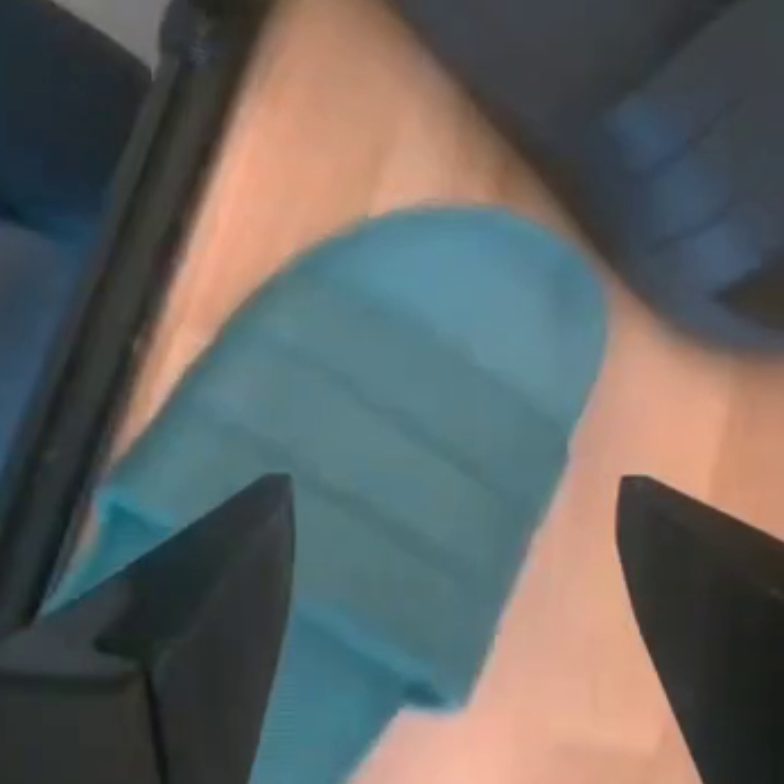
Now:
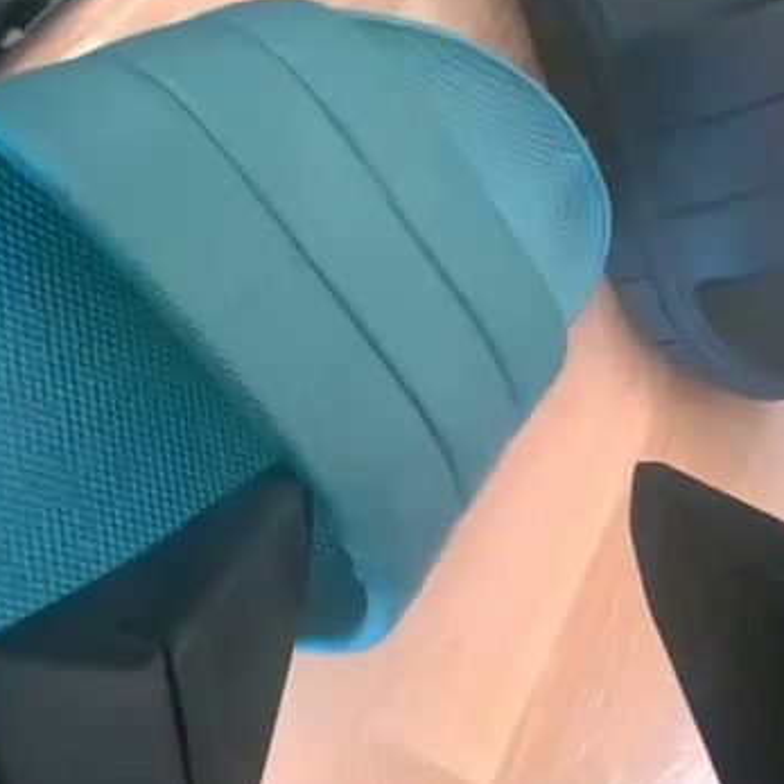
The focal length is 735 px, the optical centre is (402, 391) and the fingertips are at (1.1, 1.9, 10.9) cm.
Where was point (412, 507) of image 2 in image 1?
[446, 631]
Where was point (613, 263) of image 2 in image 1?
[634, 291]
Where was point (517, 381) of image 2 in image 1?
[522, 495]
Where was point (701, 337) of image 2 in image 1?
[739, 331]
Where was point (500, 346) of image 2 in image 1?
[498, 483]
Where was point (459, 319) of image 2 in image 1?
[461, 480]
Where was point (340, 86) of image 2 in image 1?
[328, 345]
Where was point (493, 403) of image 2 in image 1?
[502, 522]
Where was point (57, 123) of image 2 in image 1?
[163, 480]
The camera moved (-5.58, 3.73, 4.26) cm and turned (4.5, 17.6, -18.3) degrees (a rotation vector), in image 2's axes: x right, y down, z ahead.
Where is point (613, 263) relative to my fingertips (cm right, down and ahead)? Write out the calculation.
Same point in image 1: (634, 291)
Lens distortion: small
Corrected for the turn = (634, 291) rotated by (-4.5, -17.6, 18.3) degrees = (413, 391)
Parallax in x = 413 − 613 = -200 px
Pixels from centre = 413 − 402 = 11 px
Depth = (focal length × move right − pixels from centre × move ahead) ÷ parallax = (735 × (-5.58) − 11 × 4.26) ÷ (-200) = (-4101.3 − 46.86) ÷ (-200) = -4148.16 ÷ (-200) = 20.7 cm
Right of the camera = (x − centre x) × depth ÷ focal length = (613 − 402) × 20.7 ÷ 735 = 5.9 cm
Down from the camera = (y − centre y) × depth ÷ focal length = (263 − 391) × 20.7 ÷ 735 = -3.6 cm
Offset = (right, down, depth) − fingertips = (5.9, -3.6, 20.7) − (1.1, 1.9, 10.9) = (4.8, -5.5, 9.8) cm
If I closed now, would that point be between the fingertips? no
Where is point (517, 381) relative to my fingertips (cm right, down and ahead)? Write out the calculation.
Same point in image 1: (522, 495)
Lens distortion: small
Corrected for the turn = (522, 495) rotated by (-4.5, -17.6, 18.3) degrees = (249, 552)
Parallax in x = 249 − 517 = -268 px
Pixels from centre = 249 − 402 = -153 px
Depth = (focal length × move right − pixels from centre × move ahead) ÷ parallax = (735 × (-5.58) − (-153) × 4.26) ÷ (-268) = (-4101.3 − (-651.78)) ÷ (-268) = -3449.52 ÷ (-268) = 12.9 cm
Right of the camera = (x − centre x) × depth ÷ focal length = (517 − 402) × 12.9 ÷ 735 = 2.0 cm
Down from the camera = (y − centre y) × depth ÷ focal length = (381 − 391) × 12.9 ÷ 735 = -0.2 cm
Offset = (right, down, depth) − fingertips = (2.0, -0.2, 12.9) − (1.1, 1.9, 10.9) = (0.9, -2.1, 2.0) cm
If I closed now, would that point be between the fingertips? no
